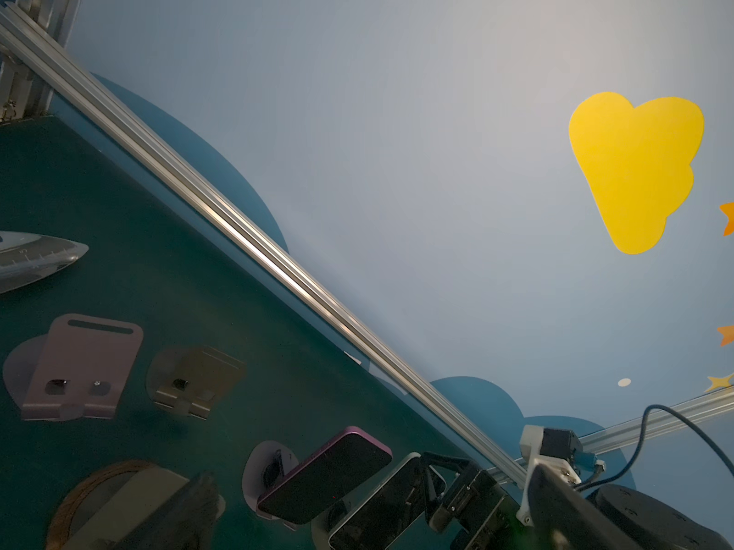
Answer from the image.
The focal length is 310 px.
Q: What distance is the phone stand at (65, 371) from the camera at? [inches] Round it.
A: 10 in
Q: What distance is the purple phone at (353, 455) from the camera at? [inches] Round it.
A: 12 in
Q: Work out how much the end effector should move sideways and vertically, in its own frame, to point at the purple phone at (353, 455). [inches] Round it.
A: left 1 in / down 7 in
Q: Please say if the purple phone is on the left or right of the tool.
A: left
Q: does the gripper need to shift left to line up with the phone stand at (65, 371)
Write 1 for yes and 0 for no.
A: 1
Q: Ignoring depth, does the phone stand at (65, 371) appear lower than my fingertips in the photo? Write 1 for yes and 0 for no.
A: 0
